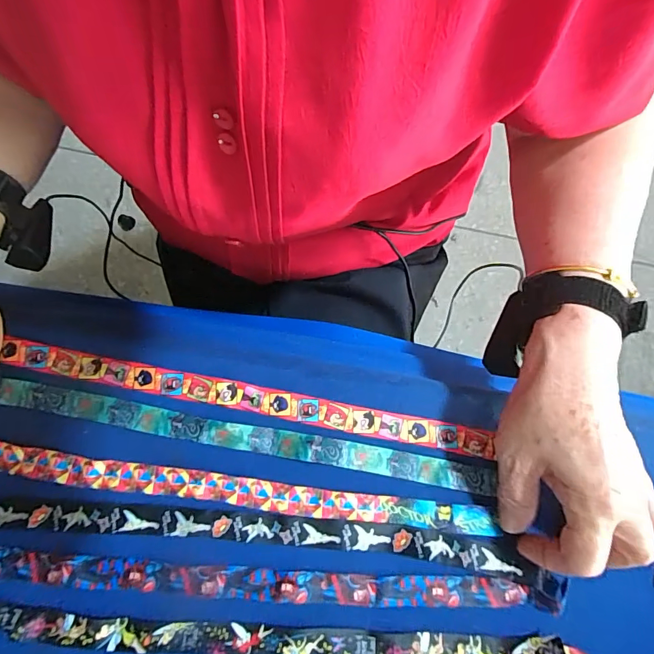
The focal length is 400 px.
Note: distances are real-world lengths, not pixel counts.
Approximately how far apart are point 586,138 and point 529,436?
0.21 metres

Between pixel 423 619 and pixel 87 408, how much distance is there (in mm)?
288

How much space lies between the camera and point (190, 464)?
11.74 inches

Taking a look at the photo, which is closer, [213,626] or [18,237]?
[213,626]

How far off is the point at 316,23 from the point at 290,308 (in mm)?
280

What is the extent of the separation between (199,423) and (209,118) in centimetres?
21.1

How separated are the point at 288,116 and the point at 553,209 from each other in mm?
211

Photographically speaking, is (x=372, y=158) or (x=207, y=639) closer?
(x=372, y=158)

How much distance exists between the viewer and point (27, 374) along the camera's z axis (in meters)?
0.30

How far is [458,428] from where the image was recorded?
1.059 ft

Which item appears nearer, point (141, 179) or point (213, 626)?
point (141, 179)

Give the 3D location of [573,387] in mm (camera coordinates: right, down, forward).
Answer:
(143, 35, 247)

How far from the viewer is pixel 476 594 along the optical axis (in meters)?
0.30

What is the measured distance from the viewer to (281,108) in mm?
195

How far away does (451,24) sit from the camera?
16.9cm

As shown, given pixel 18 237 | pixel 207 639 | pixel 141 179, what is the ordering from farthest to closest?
1. pixel 18 237
2. pixel 207 639
3. pixel 141 179

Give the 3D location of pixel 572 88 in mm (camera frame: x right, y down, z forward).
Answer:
(136, -134, 229)

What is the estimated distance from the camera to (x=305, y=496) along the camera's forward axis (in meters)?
0.30

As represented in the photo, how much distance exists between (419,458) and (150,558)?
207 millimetres

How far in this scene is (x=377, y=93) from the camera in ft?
0.61

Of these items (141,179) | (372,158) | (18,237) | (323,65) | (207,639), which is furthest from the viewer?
(18,237)

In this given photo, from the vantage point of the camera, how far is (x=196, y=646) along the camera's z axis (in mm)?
278

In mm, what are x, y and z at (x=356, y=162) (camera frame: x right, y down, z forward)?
(15, -87, 210)
